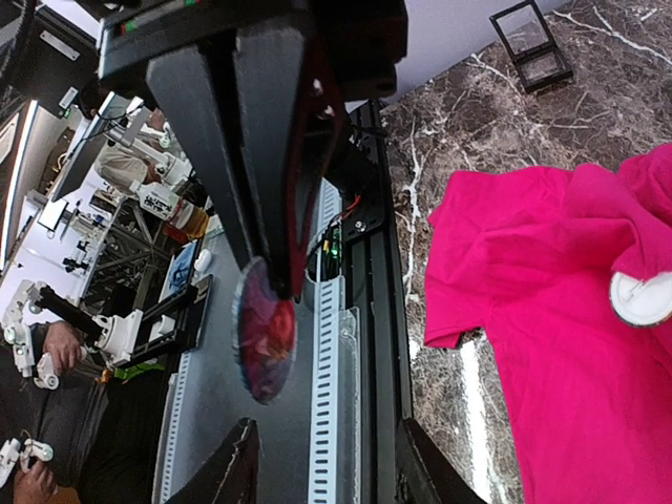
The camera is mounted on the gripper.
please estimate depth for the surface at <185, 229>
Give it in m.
0.871
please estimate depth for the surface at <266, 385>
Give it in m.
0.095
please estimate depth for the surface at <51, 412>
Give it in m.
0.691
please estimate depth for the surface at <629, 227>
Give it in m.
0.146
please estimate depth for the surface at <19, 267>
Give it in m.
2.395
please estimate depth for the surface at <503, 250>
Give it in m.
0.262
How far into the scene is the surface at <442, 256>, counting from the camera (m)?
0.335
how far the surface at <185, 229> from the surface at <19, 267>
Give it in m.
2.825
